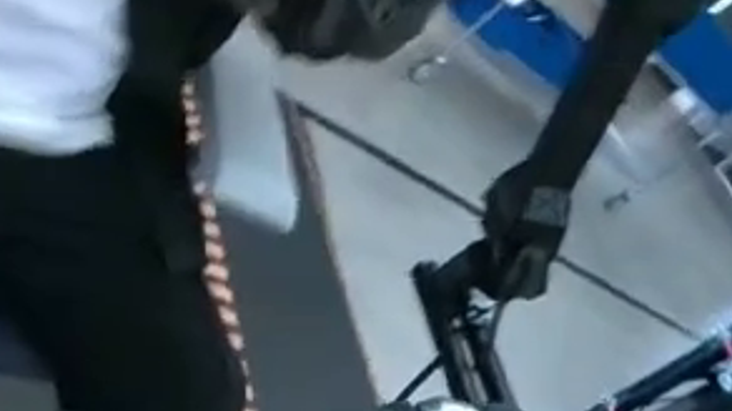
(1) Does the spot at (374, 159) lie beyond 600 cm of the camera?
Solution: Nope
(2) Tell me: the spot at (372, 382) or the spot at (384, 274), which is nearer the camera?
Solution: The spot at (372, 382)
(3) How far away does the spot at (605, 362) sit from the point where this was shot? In centimeters, please.
Solution: Approx. 311 cm
(4) The spot at (294, 124) is how far from the camera? In centimeters, please.
Solution: Approx. 252 cm
(5) What's the camera depth reading for the spot at (635, 286)? In centimeters, please.
Solution: Approx. 377 cm
